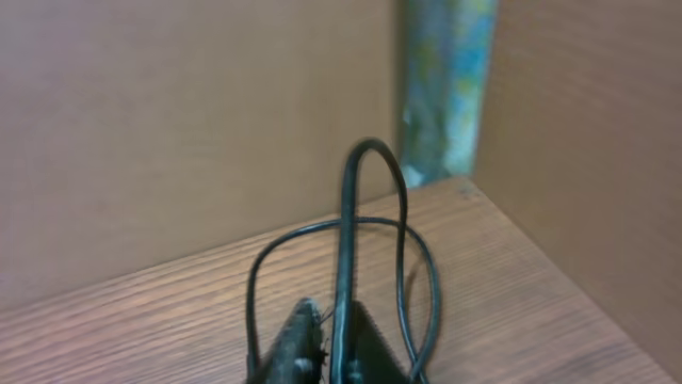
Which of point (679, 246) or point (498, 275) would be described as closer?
point (679, 246)

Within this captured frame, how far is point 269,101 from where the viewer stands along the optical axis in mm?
235

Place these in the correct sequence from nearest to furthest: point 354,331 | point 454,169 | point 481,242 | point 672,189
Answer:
point 354,331, point 672,189, point 481,242, point 454,169

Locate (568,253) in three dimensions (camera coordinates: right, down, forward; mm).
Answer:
(145, 40, 215)

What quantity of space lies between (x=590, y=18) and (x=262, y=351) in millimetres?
253

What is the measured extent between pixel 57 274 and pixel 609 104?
369mm

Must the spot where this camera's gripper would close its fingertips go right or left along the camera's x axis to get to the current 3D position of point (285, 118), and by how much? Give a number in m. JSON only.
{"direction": "left", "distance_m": 0.037}

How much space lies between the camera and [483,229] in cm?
27.2

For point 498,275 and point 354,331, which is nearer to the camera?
point 354,331

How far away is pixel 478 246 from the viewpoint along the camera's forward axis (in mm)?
260

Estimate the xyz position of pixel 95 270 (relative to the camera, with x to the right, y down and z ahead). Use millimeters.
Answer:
(-188, 62, 265)

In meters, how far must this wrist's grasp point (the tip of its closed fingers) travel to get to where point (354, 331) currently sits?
0.022

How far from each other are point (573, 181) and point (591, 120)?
1.50 inches

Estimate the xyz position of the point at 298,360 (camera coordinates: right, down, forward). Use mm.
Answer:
(-7, 30, 61)

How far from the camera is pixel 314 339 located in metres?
0.070

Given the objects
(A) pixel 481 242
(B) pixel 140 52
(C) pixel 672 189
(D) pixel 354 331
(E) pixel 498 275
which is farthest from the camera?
(A) pixel 481 242

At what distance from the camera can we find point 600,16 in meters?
0.157

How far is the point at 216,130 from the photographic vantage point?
0.234m

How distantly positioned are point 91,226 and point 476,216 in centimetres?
29.3

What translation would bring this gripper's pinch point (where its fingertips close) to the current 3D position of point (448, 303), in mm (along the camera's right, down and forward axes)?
(73, 40, 133)

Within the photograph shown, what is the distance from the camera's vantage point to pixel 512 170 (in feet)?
0.804

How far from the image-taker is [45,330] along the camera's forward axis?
0.810 feet

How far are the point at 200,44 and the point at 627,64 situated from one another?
0.710 feet

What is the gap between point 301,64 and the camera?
227 millimetres

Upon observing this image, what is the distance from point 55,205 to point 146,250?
0.221 ft

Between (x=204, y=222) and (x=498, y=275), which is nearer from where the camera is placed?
(x=498, y=275)

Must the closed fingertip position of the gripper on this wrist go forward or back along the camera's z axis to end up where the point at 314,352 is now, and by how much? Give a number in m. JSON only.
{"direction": "back", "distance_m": 0.029}
